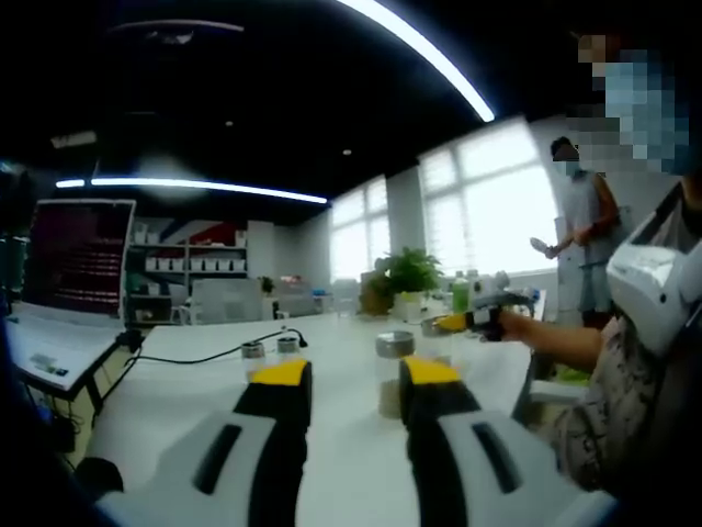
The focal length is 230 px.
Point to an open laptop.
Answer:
(77, 269)

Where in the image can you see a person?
(630, 362)

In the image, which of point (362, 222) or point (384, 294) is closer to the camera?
point (384, 294)

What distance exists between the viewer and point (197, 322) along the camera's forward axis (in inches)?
78.11

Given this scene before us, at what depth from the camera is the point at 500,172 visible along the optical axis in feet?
6.928

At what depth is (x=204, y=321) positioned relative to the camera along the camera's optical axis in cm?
128.4

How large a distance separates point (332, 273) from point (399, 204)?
80.98 inches

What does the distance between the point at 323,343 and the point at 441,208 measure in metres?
2.581

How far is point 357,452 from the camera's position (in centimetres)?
19.2

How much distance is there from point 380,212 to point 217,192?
11.378ft

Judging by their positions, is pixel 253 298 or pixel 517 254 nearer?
pixel 253 298

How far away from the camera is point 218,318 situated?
1338 millimetres

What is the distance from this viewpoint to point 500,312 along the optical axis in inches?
14.61

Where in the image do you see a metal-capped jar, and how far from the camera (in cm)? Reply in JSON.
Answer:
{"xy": [393, 373], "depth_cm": 27.5}

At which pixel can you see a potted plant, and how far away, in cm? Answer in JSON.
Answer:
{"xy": [404, 275], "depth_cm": 113.7}

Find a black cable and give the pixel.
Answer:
(208,356)

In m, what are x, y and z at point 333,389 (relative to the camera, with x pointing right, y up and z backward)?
(-0.040, -0.238, -0.375)

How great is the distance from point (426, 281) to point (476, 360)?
28.20 inches

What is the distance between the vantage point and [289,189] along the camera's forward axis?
14.262ft

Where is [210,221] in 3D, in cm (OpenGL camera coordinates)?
(-340.5, 91.8, -451.5)

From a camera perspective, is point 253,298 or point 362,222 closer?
point 253,298

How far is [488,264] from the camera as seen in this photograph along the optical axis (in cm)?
228.4
